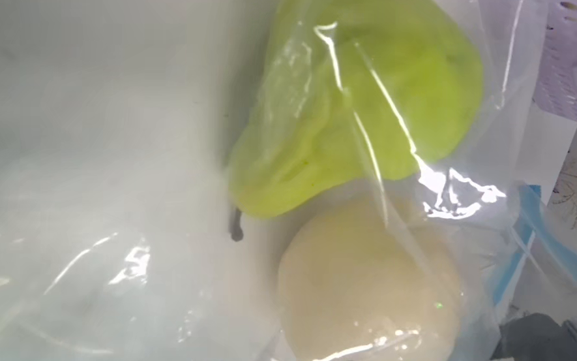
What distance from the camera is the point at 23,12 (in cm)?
9.6

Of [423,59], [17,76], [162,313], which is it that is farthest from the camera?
[162,313]

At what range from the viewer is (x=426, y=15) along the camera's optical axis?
0.430 feet

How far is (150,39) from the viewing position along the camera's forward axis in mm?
118

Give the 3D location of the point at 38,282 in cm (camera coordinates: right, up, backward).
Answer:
(-7.0, -2.6, -12.5)

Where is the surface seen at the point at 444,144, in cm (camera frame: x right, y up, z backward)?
(5.3, 1.2, -14.8)

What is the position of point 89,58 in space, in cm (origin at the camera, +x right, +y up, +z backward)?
(-5.1, 2.9, -10.9)

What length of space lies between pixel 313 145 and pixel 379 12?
41 millimetres

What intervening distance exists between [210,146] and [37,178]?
53 millimetres

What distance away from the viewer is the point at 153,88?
0.408ft

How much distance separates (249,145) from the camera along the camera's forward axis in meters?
0.138

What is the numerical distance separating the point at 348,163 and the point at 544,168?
1.542 ft

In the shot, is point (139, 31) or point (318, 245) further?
point (318, 245)

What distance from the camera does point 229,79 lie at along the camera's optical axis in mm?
141

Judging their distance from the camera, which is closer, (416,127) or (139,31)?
(139,31)

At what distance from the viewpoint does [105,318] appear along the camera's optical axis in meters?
0.147

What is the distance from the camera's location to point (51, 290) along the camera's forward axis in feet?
0.422

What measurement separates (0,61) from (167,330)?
10.8cm

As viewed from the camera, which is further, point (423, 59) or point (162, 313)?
point (162, 313)

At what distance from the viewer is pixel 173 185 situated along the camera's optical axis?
0.143 metres

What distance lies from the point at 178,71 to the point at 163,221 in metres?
0.048

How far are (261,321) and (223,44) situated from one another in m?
0.127

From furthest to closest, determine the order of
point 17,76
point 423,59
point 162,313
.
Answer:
point 162,313
point 423,59
point 17,76
